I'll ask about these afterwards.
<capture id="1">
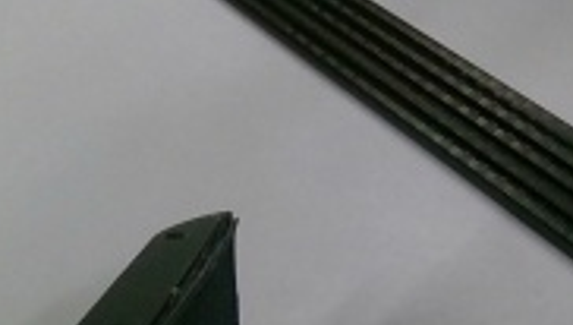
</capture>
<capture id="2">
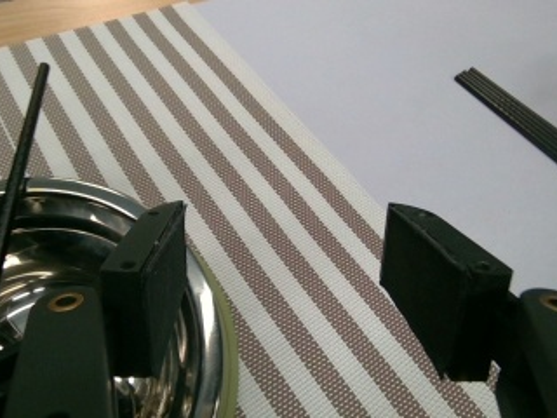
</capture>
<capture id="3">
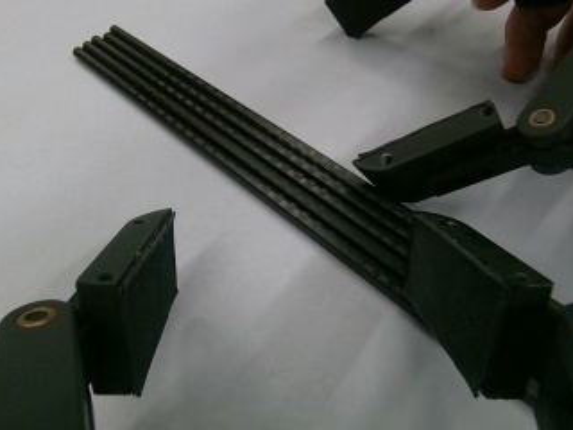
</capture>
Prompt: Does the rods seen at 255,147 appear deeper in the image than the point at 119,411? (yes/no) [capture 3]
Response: yes

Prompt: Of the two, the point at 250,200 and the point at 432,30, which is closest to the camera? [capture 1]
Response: The point at 250,200.

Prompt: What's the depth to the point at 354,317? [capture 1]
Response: Approximately 0.132 meters.

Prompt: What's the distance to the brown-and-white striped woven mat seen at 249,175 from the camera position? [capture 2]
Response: Roughly 0.224 meters.

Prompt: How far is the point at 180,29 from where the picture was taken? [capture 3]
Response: 0.166 meters from the camera.

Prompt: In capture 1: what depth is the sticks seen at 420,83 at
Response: About 0.160 meters from the camera.

